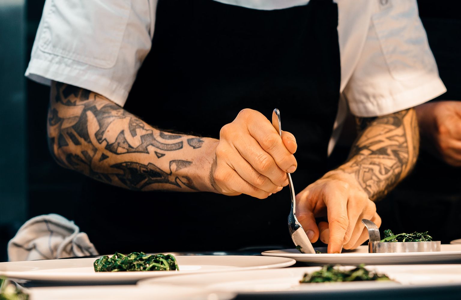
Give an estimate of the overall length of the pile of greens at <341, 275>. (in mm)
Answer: 88
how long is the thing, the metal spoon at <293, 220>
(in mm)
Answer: 206
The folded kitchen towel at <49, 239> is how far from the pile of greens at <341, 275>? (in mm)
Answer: 634
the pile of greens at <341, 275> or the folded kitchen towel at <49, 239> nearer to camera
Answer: pile of greens
